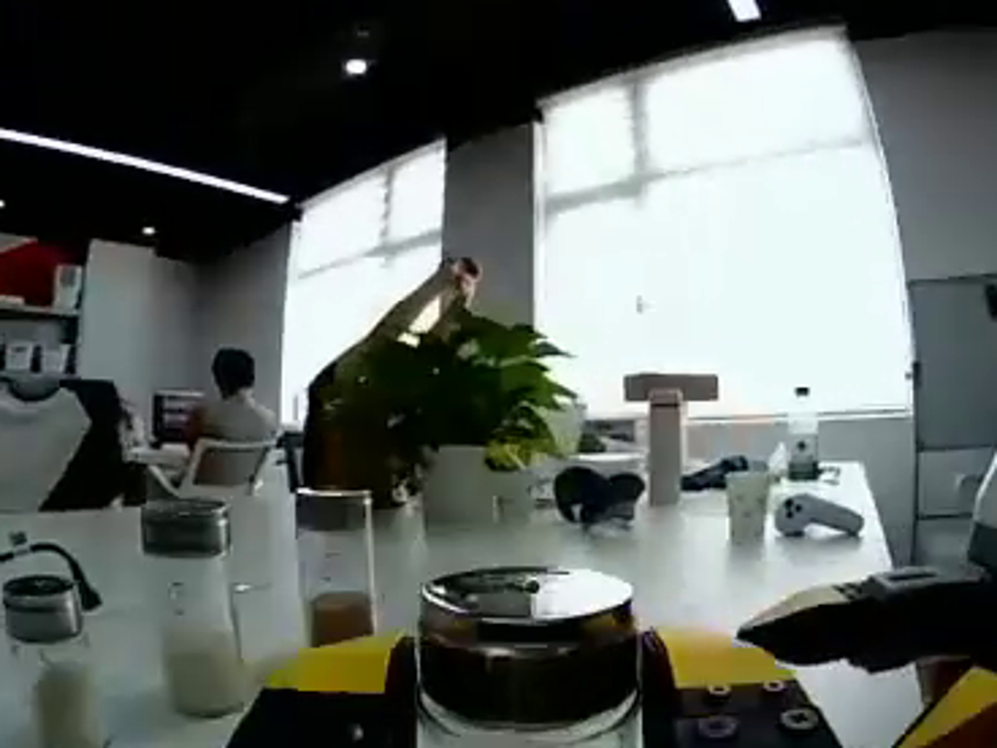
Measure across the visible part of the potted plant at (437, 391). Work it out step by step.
True span ~ 30.5 cm
Edges: (387, 341), (516, 470)
Span in pixels = sqrt((516 - 387)**2 + (470 - 341)**2) = 182 px
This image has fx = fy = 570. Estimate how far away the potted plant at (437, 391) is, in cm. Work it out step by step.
Depth = focal length * true span / span in pixels = 570 * 30.5 / 182 = 95.5 cm
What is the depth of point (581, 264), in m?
2.71
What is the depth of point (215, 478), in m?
2.24
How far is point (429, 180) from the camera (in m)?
3.35
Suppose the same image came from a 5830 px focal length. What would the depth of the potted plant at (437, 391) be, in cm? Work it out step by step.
Depth = focal length * true span / span in pixels = 5830 * 30.5 / 182 = 977.0 cm
